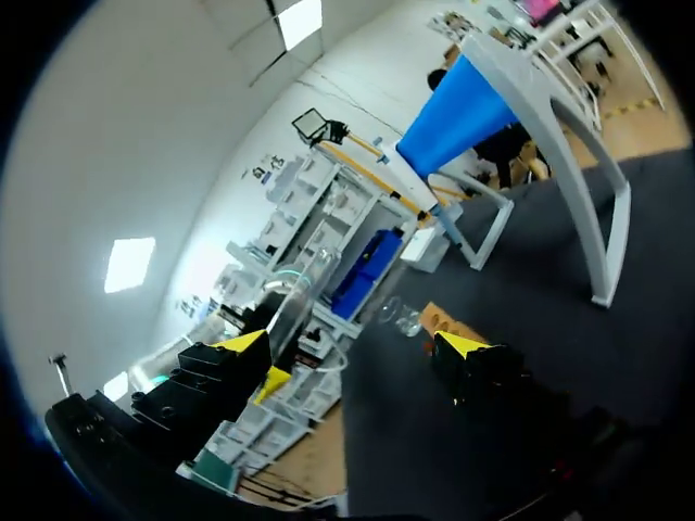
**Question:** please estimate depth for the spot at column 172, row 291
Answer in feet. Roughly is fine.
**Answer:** 8 ft.

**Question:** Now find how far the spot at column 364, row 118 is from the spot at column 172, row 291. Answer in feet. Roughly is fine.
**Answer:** 11 ft.

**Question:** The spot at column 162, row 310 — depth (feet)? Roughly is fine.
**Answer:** 8 ft.

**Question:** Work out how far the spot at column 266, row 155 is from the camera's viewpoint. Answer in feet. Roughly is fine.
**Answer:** 8 ft.

